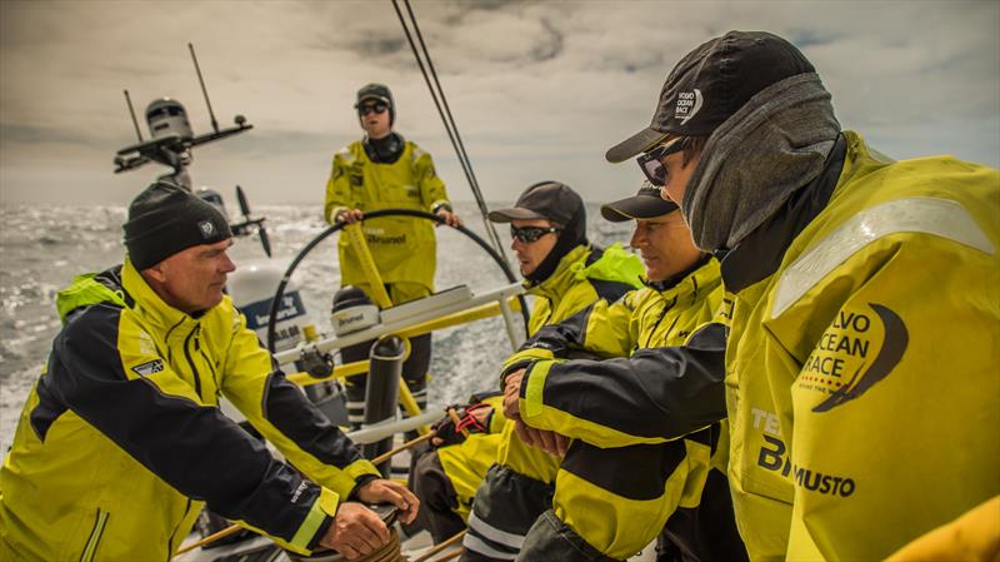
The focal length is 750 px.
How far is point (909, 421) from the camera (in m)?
0.67
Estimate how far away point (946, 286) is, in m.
0.66
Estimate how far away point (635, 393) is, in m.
1.28
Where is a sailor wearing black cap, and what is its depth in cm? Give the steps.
Pixel: (386, 237)
Edges: (379, 84), (421, 407)
Apparent span = √((421 - 379)² + (407 - 84)²) = 326 px
Real span ≈ 136.1 cm
Depth = focal length × real span / apparent span = 750 × 136.1 / 326 = 313.1 cm
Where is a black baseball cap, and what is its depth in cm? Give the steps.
Pixel: (715, 86)
Edges: (605, 157), (788, 41)
Apparent span = √((788 - 605)² + (157 - 41)²) = 217 px
Real span ≈ 25.7 cm
Depth = focal length × real span / apparent span = 750 × 25.7 / 217 = 88.8 cm
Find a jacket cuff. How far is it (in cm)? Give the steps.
Pixel: (315, 522)
Edges: (298, 552), (335, 492)
Apparent span = √((335 - 298)² + (552 - 492)²) = 70 px
Real span ≈ 13.3 cm
Depth = focal length × real span / apparent span = 750 × 13.3 / 70 = 142.5 cm
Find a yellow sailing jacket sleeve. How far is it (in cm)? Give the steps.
Pixel: (159, 424)
Edges: (56, 342), (316, 532)
Apparent span = √((316 - 56)² + (532 - 342)²) = 322 px
Real span ≈ 60.9 cm
Depth = focal length × real span / apparent span = 750 × 60.9 / 322 = 141.8 cm
